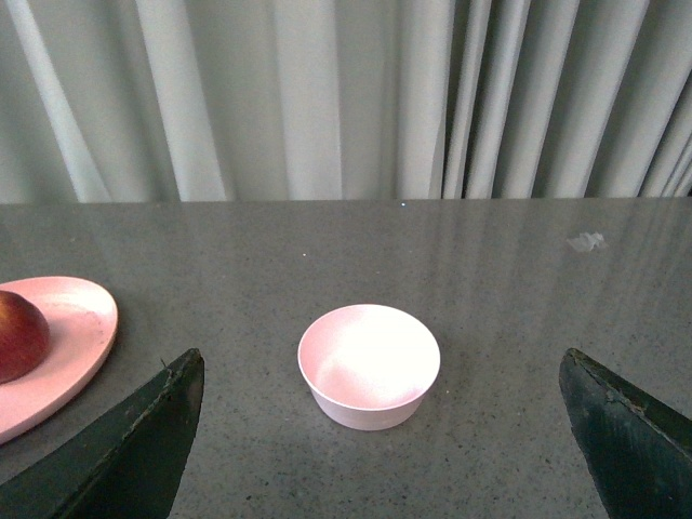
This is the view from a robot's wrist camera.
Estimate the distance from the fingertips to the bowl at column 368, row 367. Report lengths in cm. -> 31.4 cm
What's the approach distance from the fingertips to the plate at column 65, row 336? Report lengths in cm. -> 26.1 cm
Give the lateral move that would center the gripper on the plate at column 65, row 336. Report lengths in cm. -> left: 29.4 cm
